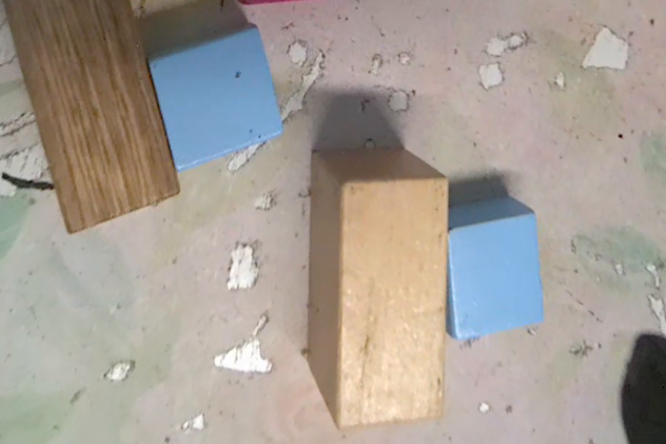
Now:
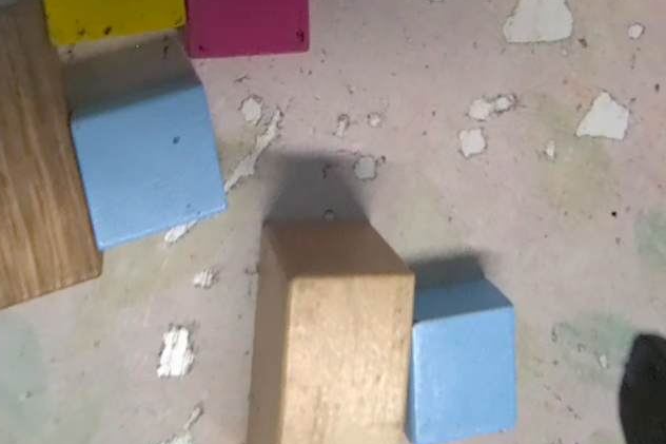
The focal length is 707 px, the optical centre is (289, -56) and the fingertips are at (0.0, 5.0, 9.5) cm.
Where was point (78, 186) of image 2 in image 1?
[157, 116]
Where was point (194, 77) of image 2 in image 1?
[248, 23]
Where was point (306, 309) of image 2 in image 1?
[357, 209]
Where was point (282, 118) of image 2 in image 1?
[324, 59]
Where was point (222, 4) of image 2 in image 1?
out of view
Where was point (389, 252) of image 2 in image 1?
[425, 166]
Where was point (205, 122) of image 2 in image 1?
[262, 61]
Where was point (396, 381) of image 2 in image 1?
[437, 273]
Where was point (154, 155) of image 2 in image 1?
[220, 88]
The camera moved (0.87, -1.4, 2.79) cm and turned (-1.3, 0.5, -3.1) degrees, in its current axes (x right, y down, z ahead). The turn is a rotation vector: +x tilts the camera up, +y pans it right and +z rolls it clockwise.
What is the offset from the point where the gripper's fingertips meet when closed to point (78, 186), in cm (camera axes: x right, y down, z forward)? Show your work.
In image 1: (157, 116)
Lens distortion: small
Without the rotation = (157, 116) rotated by (1.3, -0.5, 3.1) degrees = (143, 92)
Shift in y = 92 - 186 = -94 px
Pixels from centre = 92 - (-56) = 148 px
Depth = (focal length × move down - pixels from centre × move ahead) / shift = (707 × (-1.4) - 148 × 2.79) / (-94) = (-989.8 - 412.92) / (-94) = -1402.72 / (-94) = 14.9 cm
Right of the camera ≈ -4.4 cm
Down from the camera ≈ 4.7 cm
From the fingertips = (right, down, depth) - fingertips = (-4.4, 4.7, 14.9) - (0.0, 5.0, 9.5) = (-4.4, -0.3, 5.4) cm
Would closing now pinch that exact spot? no
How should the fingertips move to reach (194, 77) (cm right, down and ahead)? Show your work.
In image 1: (248, 23)
Lens distortion: small
Without the rotation = (248, 23) rotated by (1.3, -0.5, 3.1) degrees = (238, 4)
Shift in y = 4 - 77 = -73 px
Pixels from centre = 4 - (-56) = 60 px
Depth = (focal length × move down - pixels from centre × move ahead) / shift = (707 × (-1.4) - 60 × 2.79) / (-73) = (-989.8 - 167.4) / (-73) = -1157.2 / (-73) = 15.9 cm
Right of the camera ≈ -2.1 cm
Down from the camera ≈ 2.8 cm
From the fingertips = (right, down, depth) - fingertips = (-2.1, 2.8, 15.9) - (0.0, 5.0, 9.5) = (-2.1, -2.2, 6.4) cm
Would closing now pinch that exact spot? no
